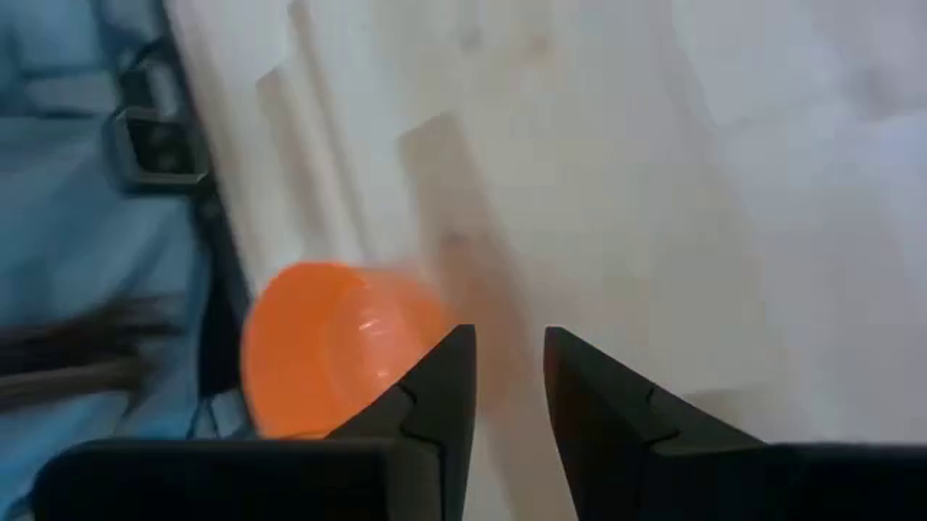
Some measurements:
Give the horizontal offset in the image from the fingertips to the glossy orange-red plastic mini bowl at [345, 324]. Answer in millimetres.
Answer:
left 82 mm
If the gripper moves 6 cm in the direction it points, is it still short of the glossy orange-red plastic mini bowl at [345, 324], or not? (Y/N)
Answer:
Y
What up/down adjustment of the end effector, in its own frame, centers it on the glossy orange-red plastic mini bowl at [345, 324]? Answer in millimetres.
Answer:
down 73 mm
